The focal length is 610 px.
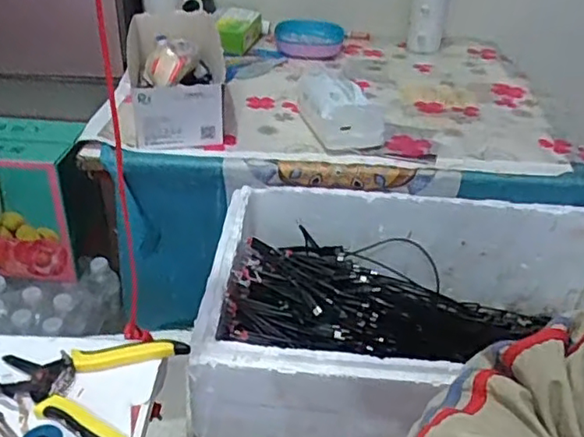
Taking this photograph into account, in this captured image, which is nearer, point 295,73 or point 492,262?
point 492,262

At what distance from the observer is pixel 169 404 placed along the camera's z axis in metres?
1.023

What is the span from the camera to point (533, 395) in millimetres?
355

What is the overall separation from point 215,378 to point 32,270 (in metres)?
0.602

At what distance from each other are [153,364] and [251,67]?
710 millimetres

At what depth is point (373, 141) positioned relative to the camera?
0.857 m

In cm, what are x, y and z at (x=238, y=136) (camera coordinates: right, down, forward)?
(-7.7, -11.8, 89.0)

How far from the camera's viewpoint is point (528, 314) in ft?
2.987

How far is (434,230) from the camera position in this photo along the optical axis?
0.856 meters

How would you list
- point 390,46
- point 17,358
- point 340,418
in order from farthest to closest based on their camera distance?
1. point 390,46
2. point 340,418
3. point 17,358

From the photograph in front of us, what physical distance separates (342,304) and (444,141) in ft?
1.205

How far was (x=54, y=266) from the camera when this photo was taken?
1.035 meters

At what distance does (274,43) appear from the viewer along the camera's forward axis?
118.3cm

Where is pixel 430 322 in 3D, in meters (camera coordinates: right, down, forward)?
(0.152, 0.115, 0.676)

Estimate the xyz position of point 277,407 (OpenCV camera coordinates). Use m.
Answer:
(-0.014, 0.188, 0.603)

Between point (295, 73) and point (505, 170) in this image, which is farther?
point (295, 73)

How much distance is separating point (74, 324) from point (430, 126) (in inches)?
26.20

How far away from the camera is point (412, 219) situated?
0.851 meters

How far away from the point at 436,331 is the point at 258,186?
1.022 feet

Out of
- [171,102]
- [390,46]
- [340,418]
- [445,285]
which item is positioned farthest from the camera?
[390,46]

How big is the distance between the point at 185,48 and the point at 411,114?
36.3 cm

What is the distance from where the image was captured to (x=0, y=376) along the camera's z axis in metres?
0.521

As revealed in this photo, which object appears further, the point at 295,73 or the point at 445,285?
the point at 295,73
